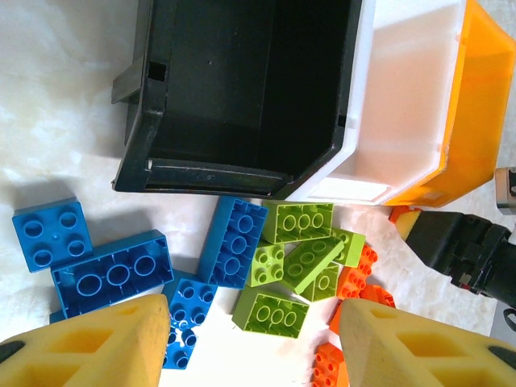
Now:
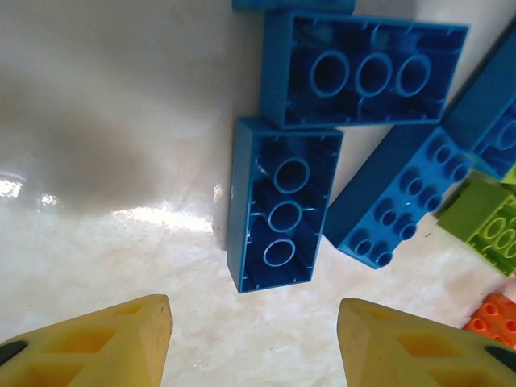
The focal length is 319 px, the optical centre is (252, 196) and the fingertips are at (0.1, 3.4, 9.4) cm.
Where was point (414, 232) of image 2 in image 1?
[195, 339]
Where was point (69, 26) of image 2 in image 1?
out of view
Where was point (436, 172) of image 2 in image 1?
[194, 300]
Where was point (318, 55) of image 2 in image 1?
[78, 280]
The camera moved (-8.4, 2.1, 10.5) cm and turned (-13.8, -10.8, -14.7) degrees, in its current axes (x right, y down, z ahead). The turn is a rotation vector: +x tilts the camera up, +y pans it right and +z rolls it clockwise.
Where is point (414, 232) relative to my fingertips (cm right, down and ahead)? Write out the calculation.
Match in image 1: (195, 339)
Lens distortion: small
With the camera's turn undone = (195, 339) rotated by (13.8, 10.8, 14.7) degrees = (235, 243)
Disparity in x = 235 - 414 = -179 px
Pixels from centre = 235 - 252 = -17 px
Depth = (focal length × move right - pixels from centre × move ahead) / disparity = (319 × (-8.4) - (-17) × 10.5) / (-179) = (-2679.6 - (-178.5)) / (-179) = -2501.1 / (-179) = 14.0 cm
Right of the camera = (x - centre x) × depth / focal length = (414 - 252) × 14.0 / 319 = 7.1 cm
Down from the camera = (y - centre y) × depth / focal length = (232 - 196) × 14.0 / 319 = 1.6 cm
Offset = (right, down, depth) - fingertips = (7.1, 1.6, 14.0) - (0.1, 3.4, 9.4) = (7.0, -1.8, 4.6) cm
Would closing now pinch that exact spot? no
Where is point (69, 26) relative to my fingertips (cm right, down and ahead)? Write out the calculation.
Match in image 1: out of view, so can't triangulate
Depth ≈ 8.6 cm
Right of the camera = (x - centre x) × depth / focal length = (69 - 252) × 8.6 / 319 = -4.9 cm
Down from the camera = (y - centre y) × depth / focal length = (26 - 196) × 8.6 / 319 = -4.6 cm
Offset = (right, down, depth) - fingertips = (-4.9, -4.6, 8.6) - (0.1, 3.4, 9.4) = (-5.0, -8.0, -0.8) cm
Would closing now pinch that exact spot? no
